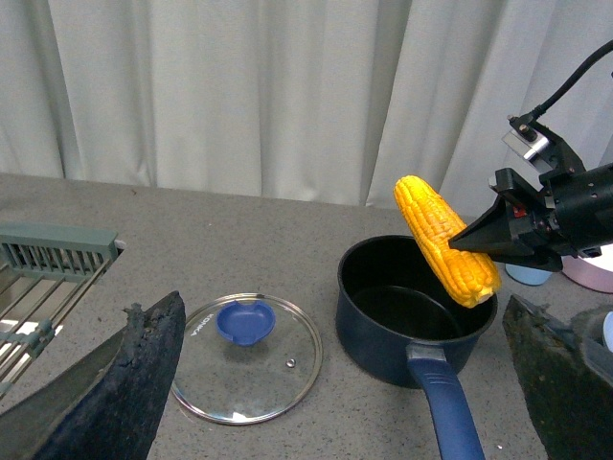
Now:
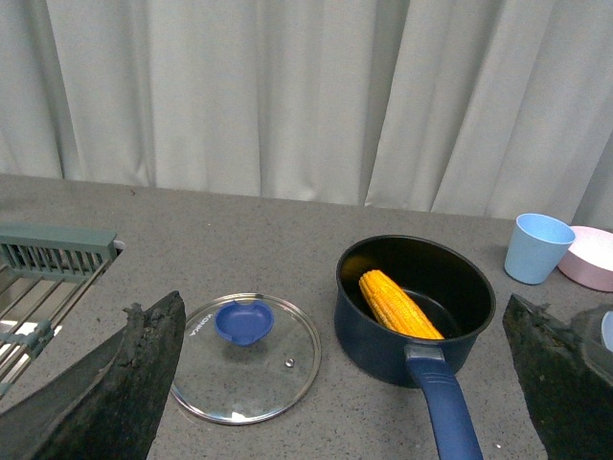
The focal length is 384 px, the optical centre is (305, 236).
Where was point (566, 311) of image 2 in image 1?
[567, 312]
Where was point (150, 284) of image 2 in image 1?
[151, 283]
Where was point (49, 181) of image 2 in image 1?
[50, 180]
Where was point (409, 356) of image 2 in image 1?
[411, 357]
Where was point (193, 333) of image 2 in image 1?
[194, 332]
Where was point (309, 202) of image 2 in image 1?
[310, 202]
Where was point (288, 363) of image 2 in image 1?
[290, 363]
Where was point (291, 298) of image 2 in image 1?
[292, 298]
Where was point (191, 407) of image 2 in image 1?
[192, 407]
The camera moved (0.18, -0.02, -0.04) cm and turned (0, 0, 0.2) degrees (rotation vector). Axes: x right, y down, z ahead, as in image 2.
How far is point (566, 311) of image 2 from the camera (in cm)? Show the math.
Same point in image 1: (567, 312)
Lens distortion: small
Corrected for the turn = (567, 312) rotated by (0, 0, -0.2) degrees = (567, 311)
Disparity in x = 567 - 566 = 1 px, too small to triangulate
Depth: about 51.8 cm
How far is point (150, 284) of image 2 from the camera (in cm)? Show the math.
Same point in image 1: (151, 283)
Lens distortion: small
Corrected for the turn = (151, 283) rotated by (0, 0, -0.2) degrees = (151, 284)
Disparity in x = 151 - 150 = 1 px, too small to triangulate
Depth: about 51.4 cm
